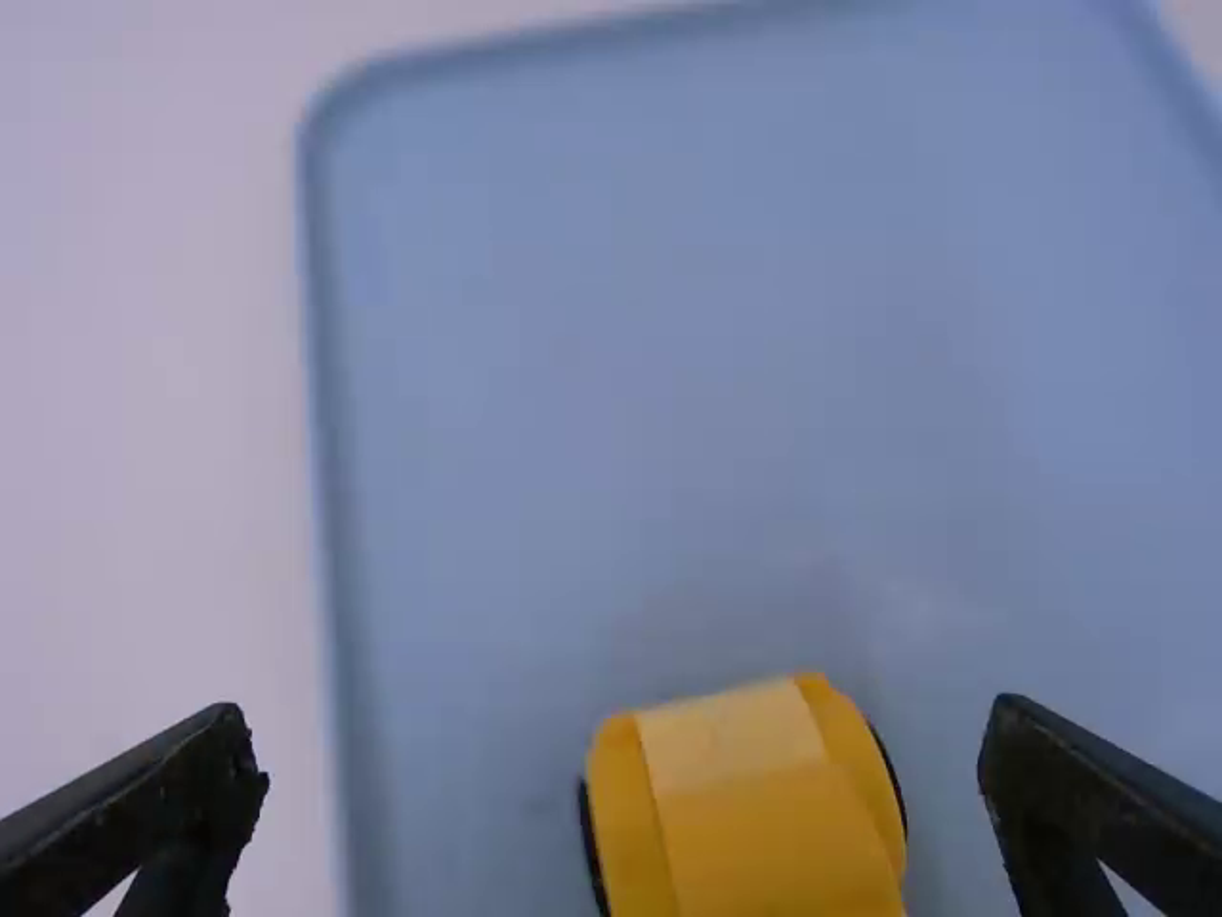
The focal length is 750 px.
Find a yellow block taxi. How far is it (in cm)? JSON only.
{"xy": [766, 812], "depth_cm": 12.6}
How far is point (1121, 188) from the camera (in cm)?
22.0
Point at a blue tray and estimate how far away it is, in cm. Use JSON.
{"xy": [554, 363], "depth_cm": 20.5}
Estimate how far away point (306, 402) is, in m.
0.205
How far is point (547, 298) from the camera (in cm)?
21.3
